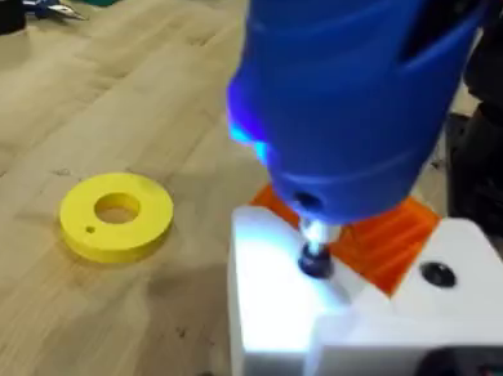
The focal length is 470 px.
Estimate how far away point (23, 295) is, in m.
0.320
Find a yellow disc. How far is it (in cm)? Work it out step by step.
Position in the image: (114, 242)
Endpoints: (61, 217), (172, 217)
Apparent size = 172 − 61 = 111 px
Real size ≈ 8.5 cm
Distance = focal length × real size ÷ apparent size = 470 × 8.5 ÷ 111 = 36.0 cm
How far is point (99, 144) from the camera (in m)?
0.466
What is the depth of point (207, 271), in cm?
35.2
